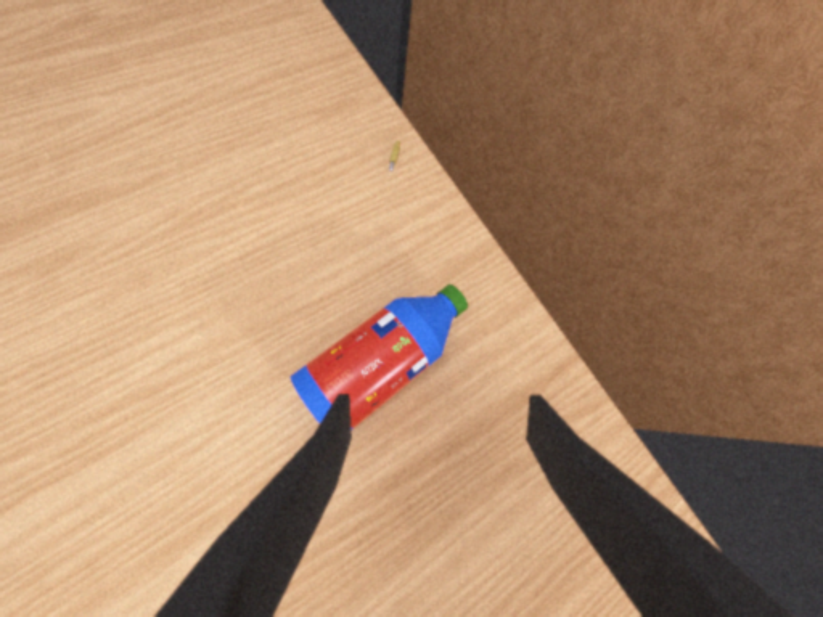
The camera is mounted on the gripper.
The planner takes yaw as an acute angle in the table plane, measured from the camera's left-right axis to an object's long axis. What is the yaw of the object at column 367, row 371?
39°
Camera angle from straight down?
17°
